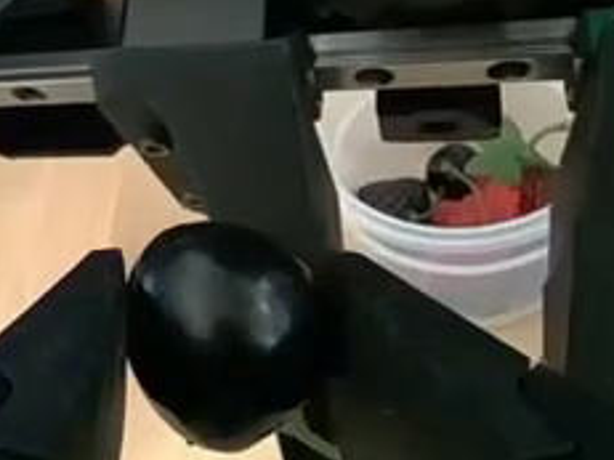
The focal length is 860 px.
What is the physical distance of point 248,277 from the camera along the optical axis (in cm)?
10.1

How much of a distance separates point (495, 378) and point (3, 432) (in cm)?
4.0

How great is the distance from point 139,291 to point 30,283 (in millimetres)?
318

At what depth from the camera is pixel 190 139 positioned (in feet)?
0.41

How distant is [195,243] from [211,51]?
0.03 metres

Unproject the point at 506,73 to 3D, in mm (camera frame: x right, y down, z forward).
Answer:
(30, -24, 138)

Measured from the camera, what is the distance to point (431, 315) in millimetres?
88

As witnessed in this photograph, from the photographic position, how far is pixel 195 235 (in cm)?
10.4

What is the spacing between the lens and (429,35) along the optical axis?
0.13 metres

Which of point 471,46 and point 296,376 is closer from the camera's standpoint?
point 296,376

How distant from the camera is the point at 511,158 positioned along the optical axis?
1.092ft

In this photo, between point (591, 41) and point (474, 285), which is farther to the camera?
point (474, 285)

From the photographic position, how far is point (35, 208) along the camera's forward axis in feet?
1.39

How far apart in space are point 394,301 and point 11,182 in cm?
38.2

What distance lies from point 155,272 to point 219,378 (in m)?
0.01

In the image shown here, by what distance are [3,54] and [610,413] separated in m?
0.10

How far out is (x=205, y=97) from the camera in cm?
12.1

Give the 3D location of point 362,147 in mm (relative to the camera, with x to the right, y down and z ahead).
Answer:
(20, -31, 332)

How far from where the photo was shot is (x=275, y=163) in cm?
12.4

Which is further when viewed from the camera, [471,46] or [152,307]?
[471,46]

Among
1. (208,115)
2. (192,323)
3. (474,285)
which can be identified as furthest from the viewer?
(474,285)

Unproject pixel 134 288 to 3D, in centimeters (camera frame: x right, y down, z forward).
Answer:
(-2.1, 0.7, 10.1)

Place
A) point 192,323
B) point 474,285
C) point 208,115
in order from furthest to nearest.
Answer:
point 474,285
point 208,115
point 192,323
